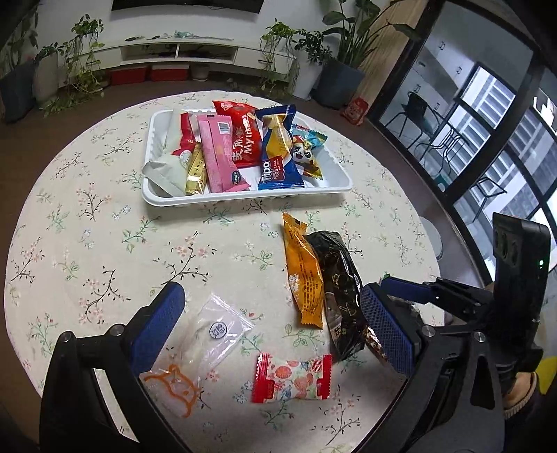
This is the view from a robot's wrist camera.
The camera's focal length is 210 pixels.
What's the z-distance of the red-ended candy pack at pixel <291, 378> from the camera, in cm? Estimated at 17.1 cm.
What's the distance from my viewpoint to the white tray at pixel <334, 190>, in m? The white tray at pixel <334, 190> sits about 0.315 m away.
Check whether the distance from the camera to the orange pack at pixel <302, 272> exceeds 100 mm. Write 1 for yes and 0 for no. 1
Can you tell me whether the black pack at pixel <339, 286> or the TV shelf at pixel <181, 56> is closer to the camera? That's the black pack.
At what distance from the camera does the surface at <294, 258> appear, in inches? I'd estimate 9.5 in.
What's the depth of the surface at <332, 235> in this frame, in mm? The depth is 260 mm.
